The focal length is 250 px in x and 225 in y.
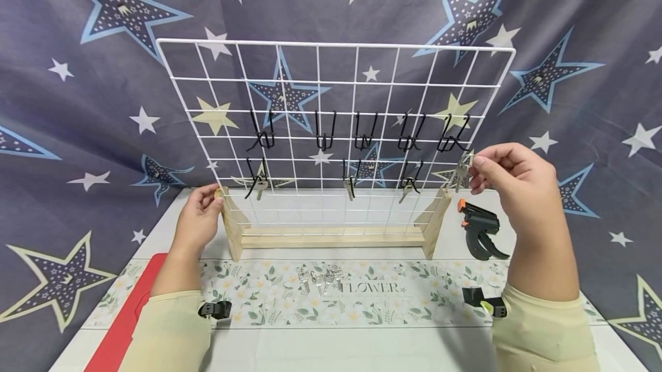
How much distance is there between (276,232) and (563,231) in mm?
522

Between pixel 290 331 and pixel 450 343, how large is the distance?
0.290 metres

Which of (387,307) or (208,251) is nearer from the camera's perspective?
(387,307)

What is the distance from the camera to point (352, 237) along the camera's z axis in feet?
1.987

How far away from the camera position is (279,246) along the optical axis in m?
0.601

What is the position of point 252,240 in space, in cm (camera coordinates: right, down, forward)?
(-20.5, 14.7, 60.5)

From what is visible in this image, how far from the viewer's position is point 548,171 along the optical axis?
282 mm

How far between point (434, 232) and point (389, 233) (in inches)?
4.07

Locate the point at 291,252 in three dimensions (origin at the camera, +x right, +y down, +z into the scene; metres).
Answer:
(-0.110, 0.176, 0.599)

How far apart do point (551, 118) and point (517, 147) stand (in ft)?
1.499

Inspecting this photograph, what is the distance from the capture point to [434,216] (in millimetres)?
548

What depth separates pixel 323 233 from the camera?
0.604 meters

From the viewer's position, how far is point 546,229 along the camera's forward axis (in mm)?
276

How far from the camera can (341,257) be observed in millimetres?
596

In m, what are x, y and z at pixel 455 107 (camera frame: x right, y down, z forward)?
(0.292, -0.218, 0.619)

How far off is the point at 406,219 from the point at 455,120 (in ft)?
1.009

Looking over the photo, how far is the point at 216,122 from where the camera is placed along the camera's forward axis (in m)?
0.637

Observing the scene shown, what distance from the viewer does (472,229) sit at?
645mm

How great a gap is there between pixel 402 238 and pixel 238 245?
39.2 cm
